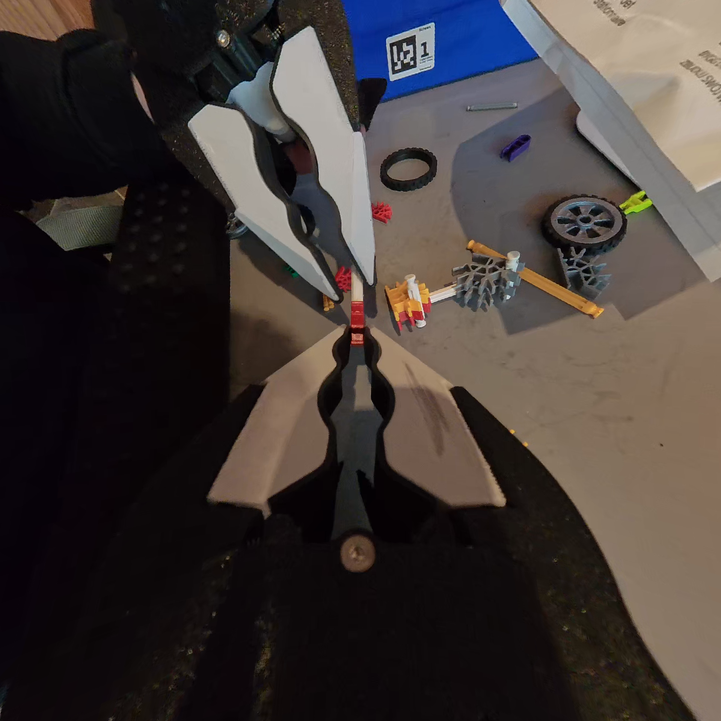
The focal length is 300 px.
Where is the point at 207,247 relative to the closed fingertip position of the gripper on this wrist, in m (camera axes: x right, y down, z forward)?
(-0.116, -0.071, 0.076)

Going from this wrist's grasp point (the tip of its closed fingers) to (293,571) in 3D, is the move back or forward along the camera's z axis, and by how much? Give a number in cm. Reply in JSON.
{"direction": "back", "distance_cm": 10.3}

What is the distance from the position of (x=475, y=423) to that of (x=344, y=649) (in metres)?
0.058

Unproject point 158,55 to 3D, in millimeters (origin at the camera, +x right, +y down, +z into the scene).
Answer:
(-85, -128, 127)

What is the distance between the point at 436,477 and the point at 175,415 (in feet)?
0.518

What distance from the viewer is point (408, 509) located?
0.071 meters

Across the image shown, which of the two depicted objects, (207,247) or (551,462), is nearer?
(551,462)

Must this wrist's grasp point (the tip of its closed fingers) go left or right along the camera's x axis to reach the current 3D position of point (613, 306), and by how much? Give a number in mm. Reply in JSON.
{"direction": "right", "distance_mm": 140}

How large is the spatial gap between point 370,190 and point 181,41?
0.484ft

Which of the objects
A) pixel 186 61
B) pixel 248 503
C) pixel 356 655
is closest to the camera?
pixel 356 655

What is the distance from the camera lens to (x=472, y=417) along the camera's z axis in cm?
8.4

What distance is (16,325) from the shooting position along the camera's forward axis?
0.182 meters

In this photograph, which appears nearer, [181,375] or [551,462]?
[551,462]

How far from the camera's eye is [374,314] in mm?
198

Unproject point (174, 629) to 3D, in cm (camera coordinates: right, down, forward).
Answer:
(-2.6, 3.8, 4.3)

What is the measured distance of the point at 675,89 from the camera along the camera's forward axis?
7.5 cm

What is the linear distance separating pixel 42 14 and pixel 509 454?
79.2 cm

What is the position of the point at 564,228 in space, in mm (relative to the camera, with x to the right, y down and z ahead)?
(128, -83, 190)

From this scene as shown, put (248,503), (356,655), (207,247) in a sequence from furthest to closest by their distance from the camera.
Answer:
(207,247), (248,503), (356,655)

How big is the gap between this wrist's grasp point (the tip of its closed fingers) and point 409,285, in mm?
41

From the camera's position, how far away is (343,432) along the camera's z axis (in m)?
0.169

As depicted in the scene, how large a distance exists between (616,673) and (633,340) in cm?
17.1

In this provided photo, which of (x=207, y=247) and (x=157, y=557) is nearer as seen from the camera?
(x=157, y=557)

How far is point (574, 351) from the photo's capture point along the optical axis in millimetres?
163

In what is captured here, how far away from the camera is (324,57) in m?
0.122

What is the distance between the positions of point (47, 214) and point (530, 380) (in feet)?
2.489

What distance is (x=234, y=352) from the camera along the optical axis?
20.6 centimetres
